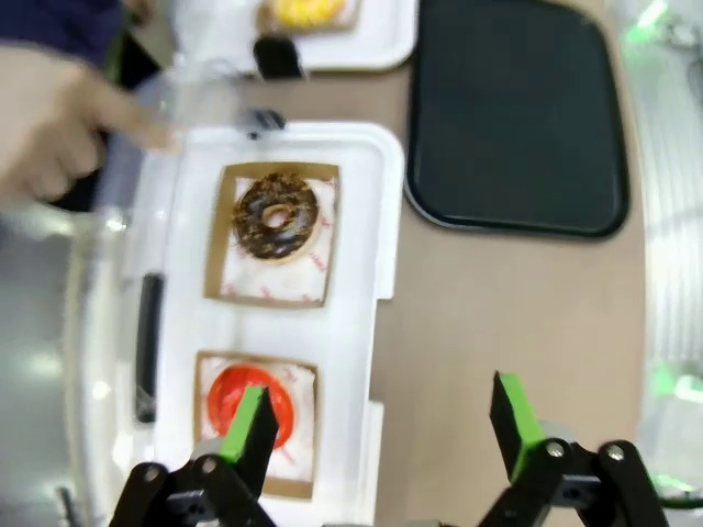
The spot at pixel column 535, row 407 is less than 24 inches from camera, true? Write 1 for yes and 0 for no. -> 1
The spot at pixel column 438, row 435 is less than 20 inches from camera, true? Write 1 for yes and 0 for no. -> 1
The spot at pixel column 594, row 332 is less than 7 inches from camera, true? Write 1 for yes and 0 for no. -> 0
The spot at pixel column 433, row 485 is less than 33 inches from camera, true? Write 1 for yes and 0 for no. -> 1
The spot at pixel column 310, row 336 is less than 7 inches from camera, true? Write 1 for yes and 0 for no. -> 0
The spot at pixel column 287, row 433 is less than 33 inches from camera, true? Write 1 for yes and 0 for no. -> 1
